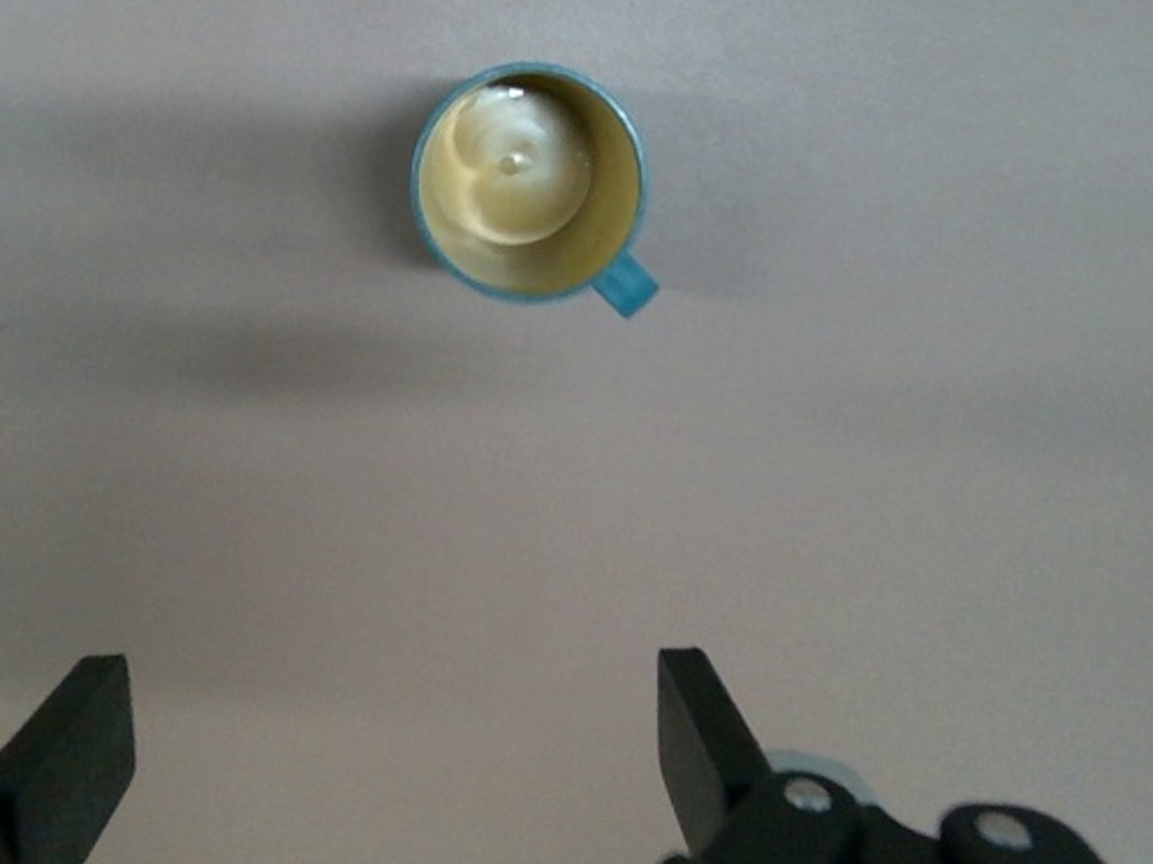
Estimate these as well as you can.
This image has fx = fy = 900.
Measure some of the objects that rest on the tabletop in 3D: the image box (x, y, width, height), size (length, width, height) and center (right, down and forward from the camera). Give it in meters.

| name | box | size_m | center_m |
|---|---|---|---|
| blue mug | [410, 63, 248, 254] | [0.093, 0.091, 0.073] | [-0.021, -0.101, 0.358] |

